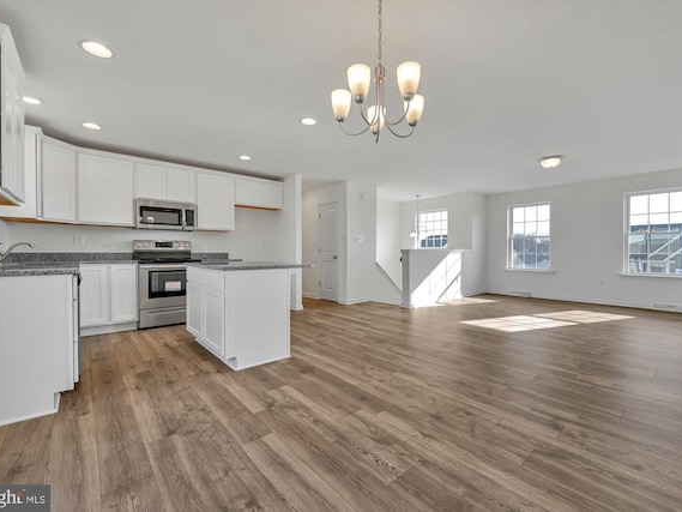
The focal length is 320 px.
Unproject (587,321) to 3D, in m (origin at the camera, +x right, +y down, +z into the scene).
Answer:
(3.73, 0.99, 4.62)

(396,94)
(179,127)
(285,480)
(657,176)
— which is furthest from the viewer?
(657,176)

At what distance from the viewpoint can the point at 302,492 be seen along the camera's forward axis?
140cm

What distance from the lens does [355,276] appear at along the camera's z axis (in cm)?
645

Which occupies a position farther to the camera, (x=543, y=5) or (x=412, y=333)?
(x=412, y=333)

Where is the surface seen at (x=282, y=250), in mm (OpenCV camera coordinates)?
(-1104, -113, 6050)

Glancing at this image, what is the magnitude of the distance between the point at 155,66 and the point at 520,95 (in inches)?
118

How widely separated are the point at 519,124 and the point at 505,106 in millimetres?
565

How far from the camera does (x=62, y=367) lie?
2.21 metres

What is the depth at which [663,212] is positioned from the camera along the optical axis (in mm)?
5416

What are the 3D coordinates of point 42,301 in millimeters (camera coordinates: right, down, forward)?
(-1970, 302, 2156)

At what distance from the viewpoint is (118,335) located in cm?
413

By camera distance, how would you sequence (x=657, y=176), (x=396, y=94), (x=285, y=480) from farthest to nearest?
1. (x=657, y=176)
2. (x=396, y=94)
3. (x=285, y=480)

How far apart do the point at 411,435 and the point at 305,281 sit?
5887 mm

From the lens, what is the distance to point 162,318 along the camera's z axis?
4459 millimetres

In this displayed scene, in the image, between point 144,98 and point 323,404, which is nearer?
point 323,404

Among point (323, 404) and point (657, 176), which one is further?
point (657, 176)

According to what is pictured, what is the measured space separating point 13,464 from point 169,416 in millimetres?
686

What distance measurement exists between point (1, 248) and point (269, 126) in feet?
11.2

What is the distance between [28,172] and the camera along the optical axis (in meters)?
3.54

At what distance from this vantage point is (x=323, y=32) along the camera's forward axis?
2.01 meters

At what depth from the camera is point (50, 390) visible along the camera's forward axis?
2160mm

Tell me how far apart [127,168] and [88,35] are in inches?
106
